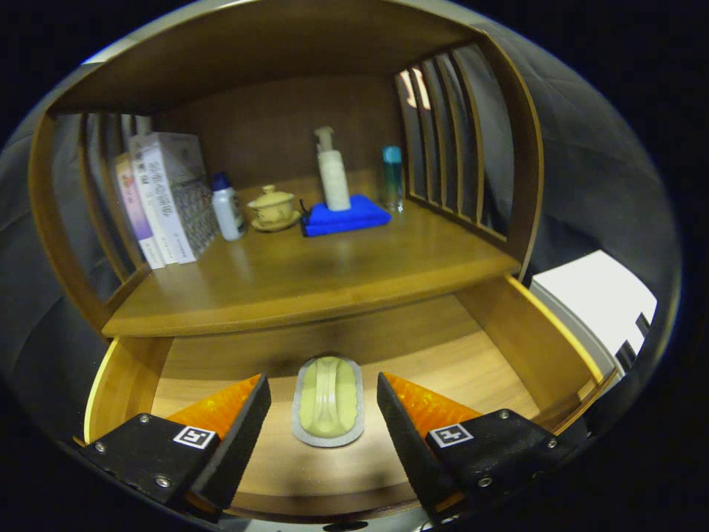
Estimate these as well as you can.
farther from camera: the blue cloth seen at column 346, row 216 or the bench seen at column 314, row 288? The blue cloth, by depth.
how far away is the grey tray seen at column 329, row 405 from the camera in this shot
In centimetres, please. Maybe 19.0 cm.
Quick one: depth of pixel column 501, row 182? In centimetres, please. Roughly 25.6 cm from the viewpoint.
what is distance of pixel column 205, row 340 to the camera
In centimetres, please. Its depth is about 29.8 cm.
